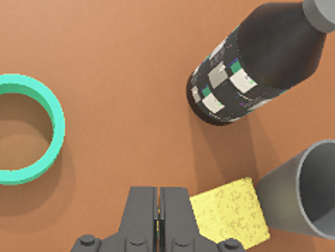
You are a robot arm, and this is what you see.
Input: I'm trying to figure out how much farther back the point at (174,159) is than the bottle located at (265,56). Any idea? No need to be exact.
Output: 10 centimeters
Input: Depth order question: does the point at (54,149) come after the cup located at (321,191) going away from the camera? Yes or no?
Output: No
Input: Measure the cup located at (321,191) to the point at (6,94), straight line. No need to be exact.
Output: 32 centimeters
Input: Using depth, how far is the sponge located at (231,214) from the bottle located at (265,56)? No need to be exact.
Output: 14 centimeters
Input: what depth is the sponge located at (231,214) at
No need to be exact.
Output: 35 centimeters
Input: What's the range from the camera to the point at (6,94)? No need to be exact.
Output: 35 centimeters
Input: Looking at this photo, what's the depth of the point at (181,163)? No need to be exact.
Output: 38 centimeters
